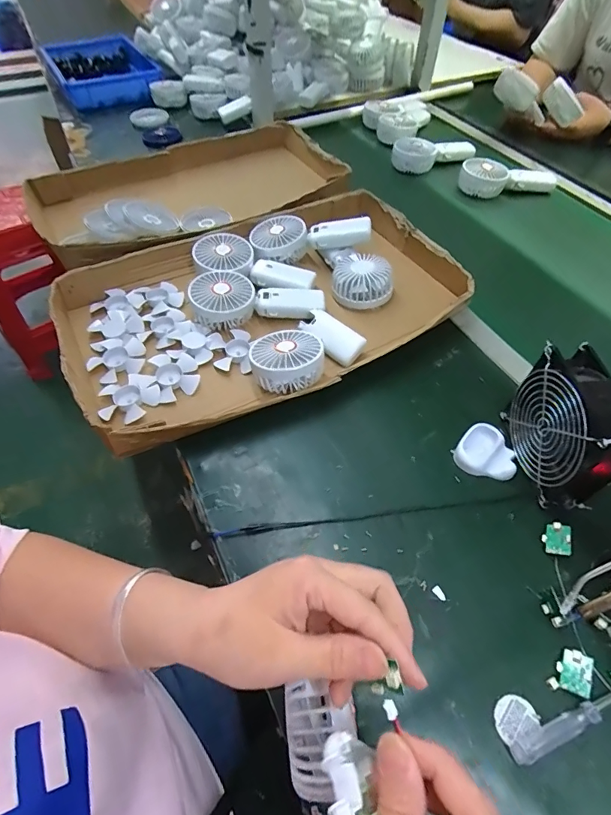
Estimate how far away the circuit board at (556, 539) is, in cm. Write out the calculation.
Edge pixels: (556, 521), (556, 556)
True size ≈ 3.3 cm
Size in pixels = 556 - 521 = 35 px
Focal length ≈ 420 px
Depth = focal length × true size / size in pixels = 420 × 3.3 / 35 = 39.6 cm
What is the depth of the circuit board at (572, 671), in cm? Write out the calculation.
Edge pixels: (575, 649), (575, 696)
True size ≈ 3.7 cm
Size in pixels = 696 - 649 = 47 px
Depth = focal length × true size / size in pixels = 420 × 3.7 / 47 = 33.1 cm
